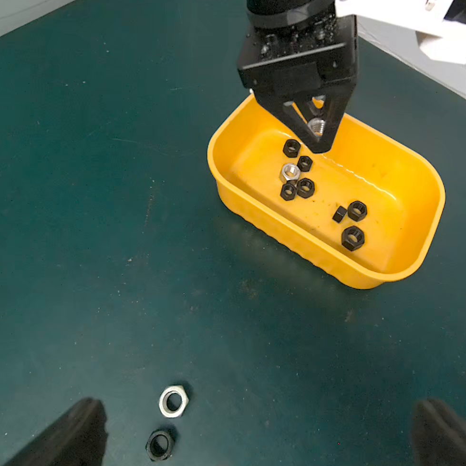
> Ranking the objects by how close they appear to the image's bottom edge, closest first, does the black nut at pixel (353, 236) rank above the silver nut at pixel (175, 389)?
No.
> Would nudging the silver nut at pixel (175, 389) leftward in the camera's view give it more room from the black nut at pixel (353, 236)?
Yes.
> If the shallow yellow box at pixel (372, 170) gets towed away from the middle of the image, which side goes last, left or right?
Left.
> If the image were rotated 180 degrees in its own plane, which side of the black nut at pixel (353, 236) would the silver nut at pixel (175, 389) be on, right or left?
Right.
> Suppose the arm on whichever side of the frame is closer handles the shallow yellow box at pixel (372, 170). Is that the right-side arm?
Yes.
